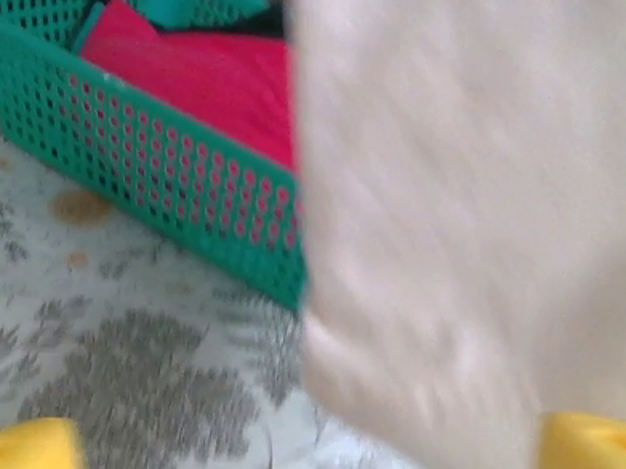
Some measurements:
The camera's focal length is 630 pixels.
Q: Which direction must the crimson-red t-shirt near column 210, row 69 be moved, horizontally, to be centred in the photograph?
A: right
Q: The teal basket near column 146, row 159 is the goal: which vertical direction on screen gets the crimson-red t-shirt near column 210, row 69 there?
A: down
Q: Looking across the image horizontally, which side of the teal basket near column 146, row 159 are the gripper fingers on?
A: right
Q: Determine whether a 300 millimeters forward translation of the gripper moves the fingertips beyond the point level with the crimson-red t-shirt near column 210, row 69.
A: no
